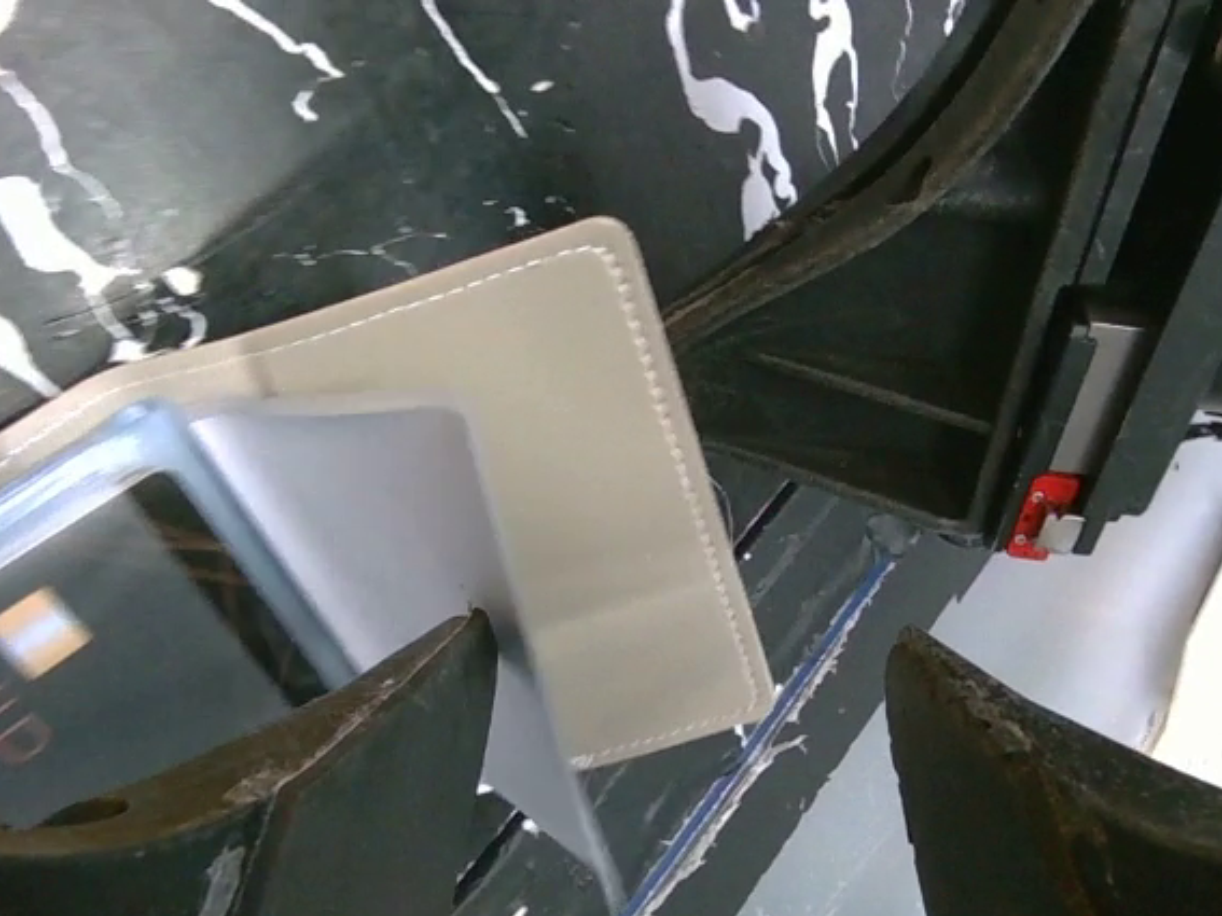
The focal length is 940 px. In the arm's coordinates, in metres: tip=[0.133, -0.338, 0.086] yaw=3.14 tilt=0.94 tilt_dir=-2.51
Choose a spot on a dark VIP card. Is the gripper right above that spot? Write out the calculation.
Dark VIP card: at (106, 658)
Where the gripper would land: (608, 604)
Gap right in the image ≈ -0.064 m
Gap up in the image ≈ -0.003 m
Image right, in the arm's axes = (cos(yaw), sin(yaw)) = (cos(3.14), sin(3.14)) = (-1.000, 0.002)
Image up, in the arm's axes = (-sin(yaw), cos(yaw)) = (-0.002, -1.000)
Move = gap right × image right + gap up × image up = -0.064 × (-1.000, 0.002) + (-0.003) × (-0.002, -1.000) = (0.064, 0.003) m
Goal = tip + move = (0.133, -0.338) + (0.064, 0.003) = (0.197, -0.335) m
Distance to move = √(0.064² + 0.003²) = 0.064 m
Lined up (within 0.02 m)? 0.064 ≥ 0.02, so no
